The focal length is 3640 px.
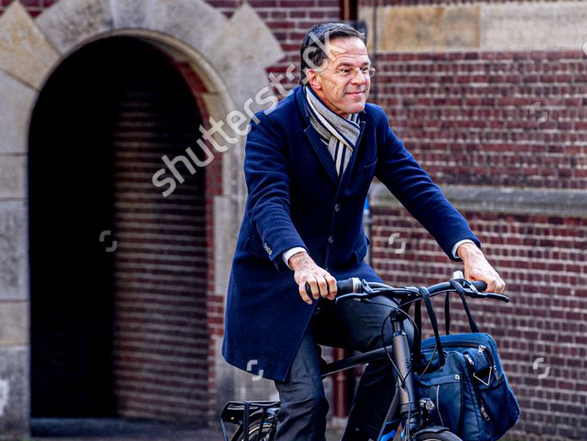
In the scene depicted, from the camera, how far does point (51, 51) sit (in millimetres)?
24327

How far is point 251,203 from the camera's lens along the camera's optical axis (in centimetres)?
1267

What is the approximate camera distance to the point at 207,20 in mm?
24934

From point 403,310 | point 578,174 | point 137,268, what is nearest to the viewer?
point 403,310

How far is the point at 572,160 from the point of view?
74.4ft

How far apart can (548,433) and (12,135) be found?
411cm

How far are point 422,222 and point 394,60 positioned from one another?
11823 millimetres

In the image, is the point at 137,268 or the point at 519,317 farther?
the point at 137,268

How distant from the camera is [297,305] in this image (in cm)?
1262

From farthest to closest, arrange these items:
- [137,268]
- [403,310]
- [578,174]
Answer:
[137,268], [578,174], [403,310]

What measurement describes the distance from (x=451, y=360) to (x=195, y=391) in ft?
50.2

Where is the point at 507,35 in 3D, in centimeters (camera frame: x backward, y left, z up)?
(-2349, -138, 119)

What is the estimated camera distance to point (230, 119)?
82.5 ft

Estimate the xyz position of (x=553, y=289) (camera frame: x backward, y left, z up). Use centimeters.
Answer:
(-2301, -164, -44)

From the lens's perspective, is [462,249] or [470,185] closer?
[462,249]

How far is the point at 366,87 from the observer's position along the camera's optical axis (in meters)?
13.0

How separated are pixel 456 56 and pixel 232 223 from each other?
7.15 feet

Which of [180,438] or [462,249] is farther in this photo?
[180,438]

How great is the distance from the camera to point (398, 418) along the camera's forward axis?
12413 millimetres

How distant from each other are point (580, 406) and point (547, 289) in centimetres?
86

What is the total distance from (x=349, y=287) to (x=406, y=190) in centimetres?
102

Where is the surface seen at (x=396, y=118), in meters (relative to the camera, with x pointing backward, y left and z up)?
(-25.15, -0.71, 0.70)

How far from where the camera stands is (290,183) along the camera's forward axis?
12922 millimetres
